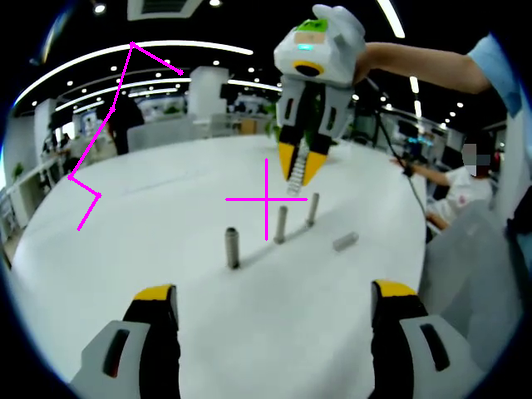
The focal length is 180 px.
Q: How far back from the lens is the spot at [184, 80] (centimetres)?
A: 392.4 centimeters, roughly.
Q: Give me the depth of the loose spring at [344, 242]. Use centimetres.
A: Somewhere near 25.6 centimeters.
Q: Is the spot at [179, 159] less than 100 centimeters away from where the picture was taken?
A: yes
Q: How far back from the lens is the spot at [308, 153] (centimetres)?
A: 18.9 centimeters, roughly.
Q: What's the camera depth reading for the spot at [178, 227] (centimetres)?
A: Its depth is about 26.5 centimeters.
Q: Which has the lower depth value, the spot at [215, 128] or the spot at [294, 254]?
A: The spot at [294, 254] is the nearer one.
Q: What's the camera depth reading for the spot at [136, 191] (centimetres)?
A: 35.9 centimeters, roughly.
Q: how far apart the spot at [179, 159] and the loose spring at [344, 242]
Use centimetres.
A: 62.5 centimeters
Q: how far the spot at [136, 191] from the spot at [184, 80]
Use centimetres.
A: I'd say 560.3 centimeters.
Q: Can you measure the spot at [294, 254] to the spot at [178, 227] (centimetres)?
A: I'd say 19.3 centimeters.
